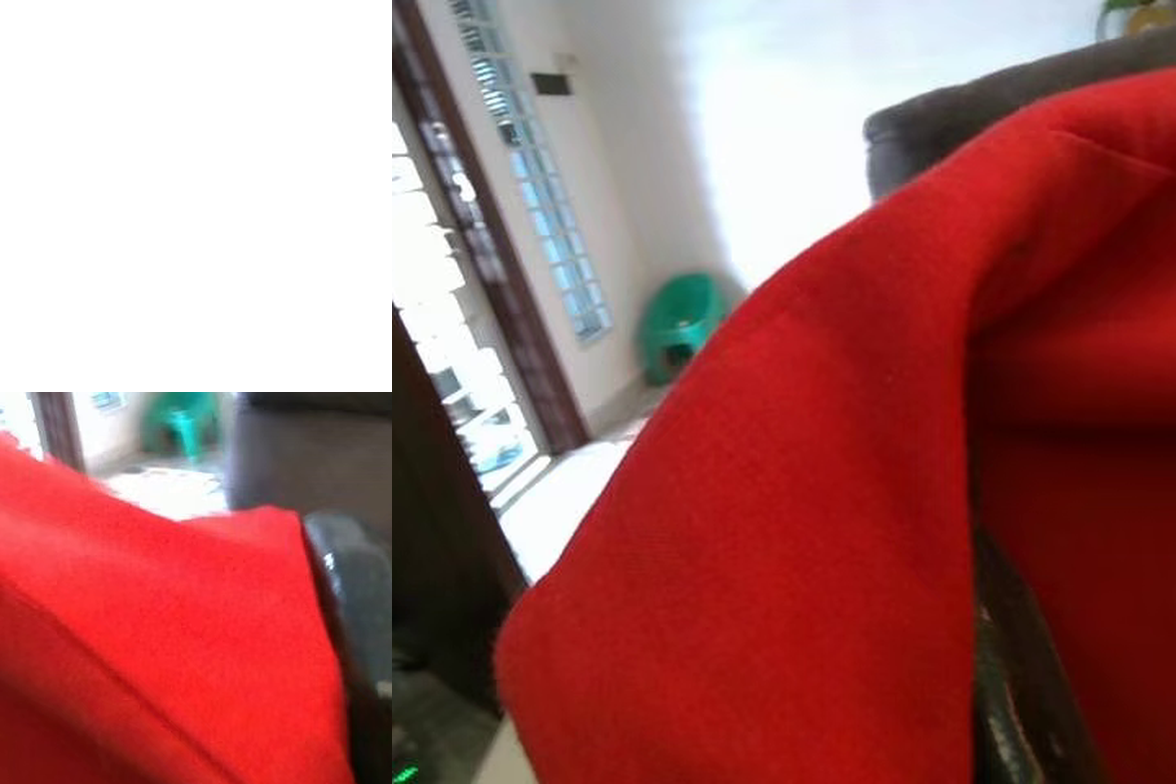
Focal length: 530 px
**In this photo, does the spot at pixel x=267, y=472 lie less than 1000 mm from the point the shot was taken from? Yes or no?**
Yes.

**camera to the spot at pixel x=223, y=590 distance pls**
61 mm.

**How long would a straight line from the spot at pixel x=268, y=609 to the spot at pixel x=165, y=613 be?**
12 mm.

**Where along the depth axis is the spot at pixel x=202, y=597, counting from the camera?**
60 mm.

**Based on this photo, what's the distance between the spot at pixel x=267, y=472 and the spot at pixel x=303, y=601?**
761 mm.

